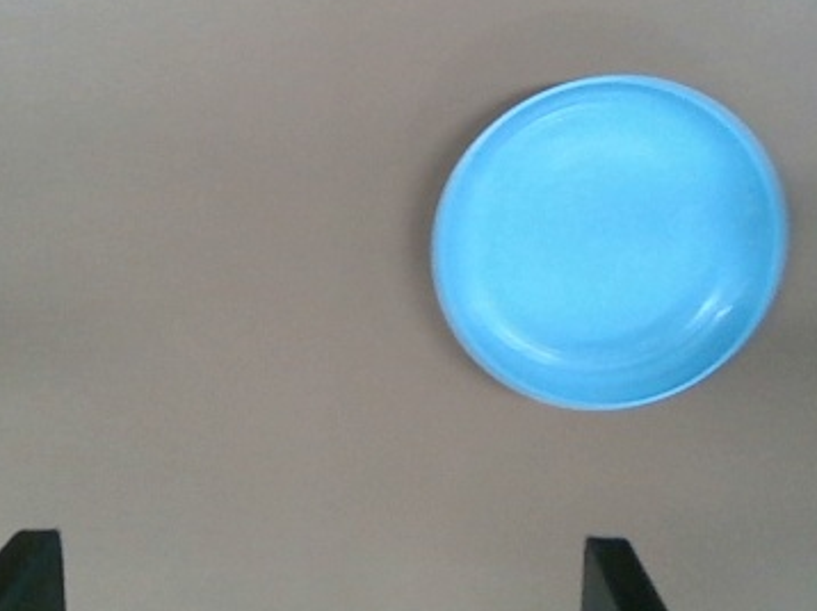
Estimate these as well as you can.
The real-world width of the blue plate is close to 7.8in.
